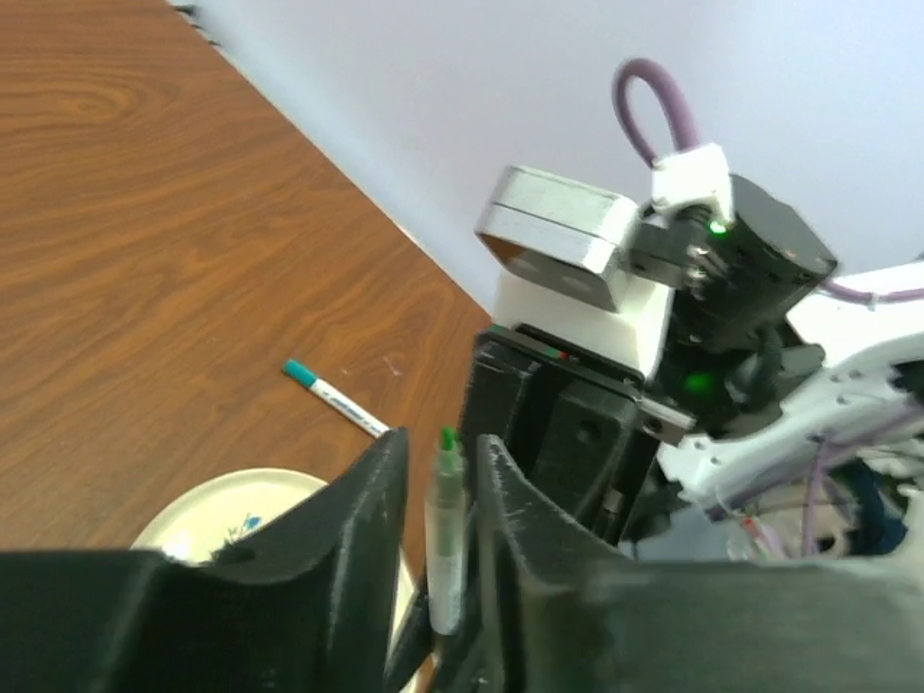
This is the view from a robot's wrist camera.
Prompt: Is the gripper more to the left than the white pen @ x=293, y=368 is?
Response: no

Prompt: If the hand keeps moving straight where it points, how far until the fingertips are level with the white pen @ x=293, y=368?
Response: 0.235 metres

